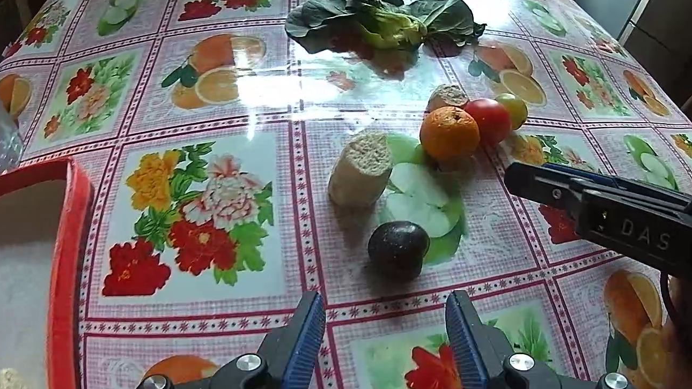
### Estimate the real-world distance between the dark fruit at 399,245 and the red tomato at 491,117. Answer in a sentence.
They're about 112 mm apart.

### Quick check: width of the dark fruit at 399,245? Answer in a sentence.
I'd put it at 24 mm.

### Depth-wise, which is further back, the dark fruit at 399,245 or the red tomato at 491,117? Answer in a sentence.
That would be the red tomato.

